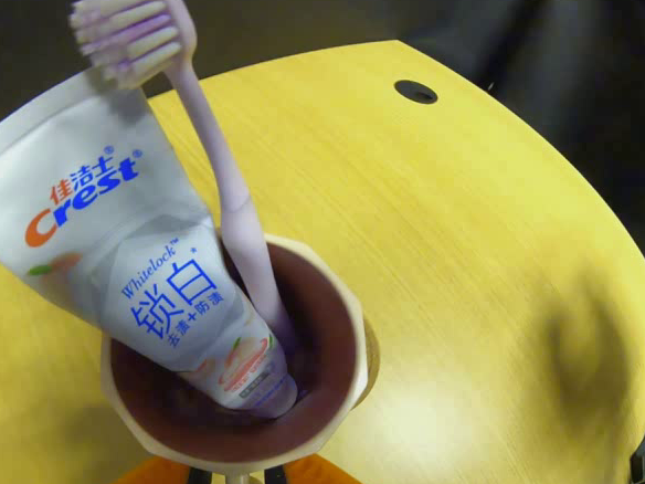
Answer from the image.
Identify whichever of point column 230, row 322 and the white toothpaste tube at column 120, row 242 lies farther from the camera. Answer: point column 230, row 322
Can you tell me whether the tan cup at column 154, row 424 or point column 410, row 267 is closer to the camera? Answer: tan cup at column 154, row 424
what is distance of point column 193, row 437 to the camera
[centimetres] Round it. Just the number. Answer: 8
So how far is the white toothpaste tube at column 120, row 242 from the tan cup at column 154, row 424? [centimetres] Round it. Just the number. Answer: 6
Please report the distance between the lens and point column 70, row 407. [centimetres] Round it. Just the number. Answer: 16
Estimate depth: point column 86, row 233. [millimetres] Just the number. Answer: 55
